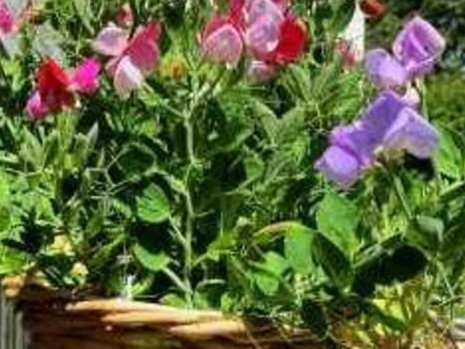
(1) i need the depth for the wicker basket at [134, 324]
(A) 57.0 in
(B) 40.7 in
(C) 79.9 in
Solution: A
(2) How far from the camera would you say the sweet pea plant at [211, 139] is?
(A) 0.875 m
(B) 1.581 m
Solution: B
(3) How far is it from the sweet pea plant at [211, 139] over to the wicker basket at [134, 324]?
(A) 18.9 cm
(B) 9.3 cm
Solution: A
